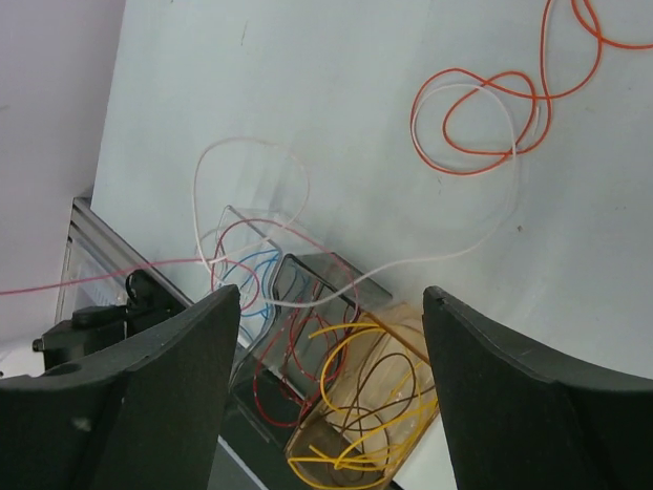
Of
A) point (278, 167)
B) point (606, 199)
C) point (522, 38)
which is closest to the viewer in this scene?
point (606, 199)

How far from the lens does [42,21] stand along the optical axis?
1.761 feet

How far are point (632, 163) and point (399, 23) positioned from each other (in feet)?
0.660

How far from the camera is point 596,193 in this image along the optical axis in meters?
0.260

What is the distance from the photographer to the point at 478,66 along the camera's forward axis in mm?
298

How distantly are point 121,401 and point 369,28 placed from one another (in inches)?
14.05

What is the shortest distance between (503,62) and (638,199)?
12.9cm

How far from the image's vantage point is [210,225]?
0.486m

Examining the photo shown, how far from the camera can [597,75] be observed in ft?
0.840

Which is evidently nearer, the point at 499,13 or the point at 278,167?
the point at 499,13

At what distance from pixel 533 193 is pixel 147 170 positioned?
0.476 metres

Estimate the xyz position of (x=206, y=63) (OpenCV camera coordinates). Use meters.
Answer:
(-0.138, -0.208, 0.472)

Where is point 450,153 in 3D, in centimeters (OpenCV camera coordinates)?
(9.6, -7.0, 31.5)

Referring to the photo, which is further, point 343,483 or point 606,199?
point 343,483

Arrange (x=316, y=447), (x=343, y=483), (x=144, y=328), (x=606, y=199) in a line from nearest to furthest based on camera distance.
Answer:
1. (x=606, y=199)
2. (x=343, y=483)
3. (x=316, y=447)
4. (x=144, y=328)

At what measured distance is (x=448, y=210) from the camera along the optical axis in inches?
12.56

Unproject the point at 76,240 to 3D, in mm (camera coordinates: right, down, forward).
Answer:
(-419, -7, 688)

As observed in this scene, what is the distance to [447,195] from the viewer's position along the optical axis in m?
0.318

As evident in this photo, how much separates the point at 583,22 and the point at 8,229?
756mm

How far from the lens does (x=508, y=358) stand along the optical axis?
0.082 metres

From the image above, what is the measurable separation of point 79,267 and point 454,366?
2.395 feet

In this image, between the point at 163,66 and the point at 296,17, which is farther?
the point at 163,66

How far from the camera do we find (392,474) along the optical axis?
0.345 metres
